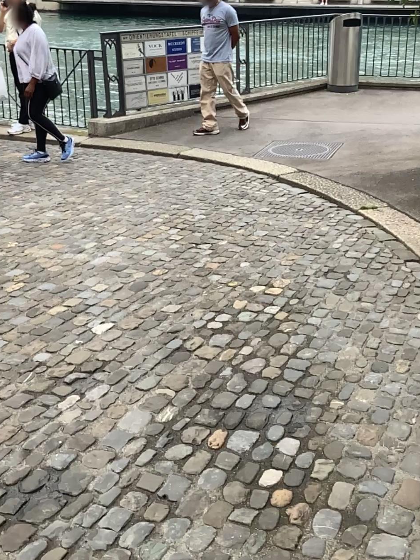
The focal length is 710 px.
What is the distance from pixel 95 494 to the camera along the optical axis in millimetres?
2417

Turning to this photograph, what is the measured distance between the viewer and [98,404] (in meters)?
2.93

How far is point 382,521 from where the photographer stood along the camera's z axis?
2257 mm

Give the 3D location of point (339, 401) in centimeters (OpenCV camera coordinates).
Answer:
(53, 49, 293)

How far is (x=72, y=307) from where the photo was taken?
12.6 feet

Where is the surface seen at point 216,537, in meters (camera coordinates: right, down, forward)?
(0.02, 0.78, 2.21)

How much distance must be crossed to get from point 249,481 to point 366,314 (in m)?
1.51

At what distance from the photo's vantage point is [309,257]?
451cm

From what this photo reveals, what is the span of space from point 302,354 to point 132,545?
1.36 m

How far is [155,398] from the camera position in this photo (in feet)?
9.76

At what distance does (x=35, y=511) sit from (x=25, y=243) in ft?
9.09

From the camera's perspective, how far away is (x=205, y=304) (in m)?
3.86

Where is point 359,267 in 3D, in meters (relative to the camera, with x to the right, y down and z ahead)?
(0.92, -0.08, 4.35)

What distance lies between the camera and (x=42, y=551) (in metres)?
2.18

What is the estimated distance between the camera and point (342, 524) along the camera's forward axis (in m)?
2.25
